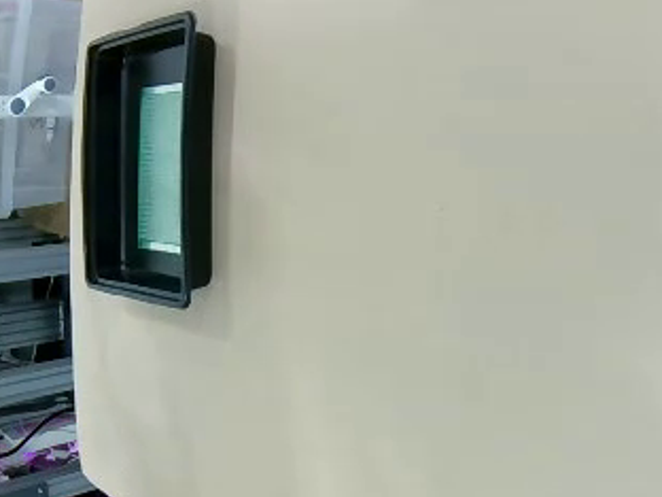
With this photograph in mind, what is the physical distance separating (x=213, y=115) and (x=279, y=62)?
0.069 m

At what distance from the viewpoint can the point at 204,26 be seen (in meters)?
0.503

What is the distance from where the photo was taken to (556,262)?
1.085 ft

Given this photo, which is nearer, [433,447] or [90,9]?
[433,447]

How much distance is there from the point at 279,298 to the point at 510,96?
19.4 centimetres

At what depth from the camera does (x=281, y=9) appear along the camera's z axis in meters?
0.449

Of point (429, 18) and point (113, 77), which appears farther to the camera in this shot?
point (113, 77)

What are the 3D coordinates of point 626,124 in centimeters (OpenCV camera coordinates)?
(12.3, -5.6, 30.3)

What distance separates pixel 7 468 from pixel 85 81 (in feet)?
4.634

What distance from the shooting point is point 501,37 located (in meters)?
0.344

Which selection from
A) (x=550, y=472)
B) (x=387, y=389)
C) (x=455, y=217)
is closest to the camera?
(x=550, y=472)

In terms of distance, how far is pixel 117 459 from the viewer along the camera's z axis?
0.633 meters

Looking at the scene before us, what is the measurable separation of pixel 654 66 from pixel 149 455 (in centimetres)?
47.7

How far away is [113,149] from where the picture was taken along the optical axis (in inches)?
22.43

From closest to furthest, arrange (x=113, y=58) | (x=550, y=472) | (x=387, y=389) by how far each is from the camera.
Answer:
(x=550, y=472), (x=387, y=389), (x=113, y=58)

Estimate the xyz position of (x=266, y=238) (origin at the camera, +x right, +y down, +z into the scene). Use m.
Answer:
(-0.040, -0.006, 0.469)

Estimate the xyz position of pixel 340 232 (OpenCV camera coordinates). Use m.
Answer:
(0.005, -0.009, 0.423)

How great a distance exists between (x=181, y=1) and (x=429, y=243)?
27.4 centimetres

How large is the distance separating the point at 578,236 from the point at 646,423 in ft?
0.288

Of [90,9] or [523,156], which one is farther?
[90,9]

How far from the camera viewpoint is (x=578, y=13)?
1.037 feet

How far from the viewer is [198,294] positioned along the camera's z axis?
0.523m

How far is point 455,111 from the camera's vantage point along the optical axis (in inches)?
14.39
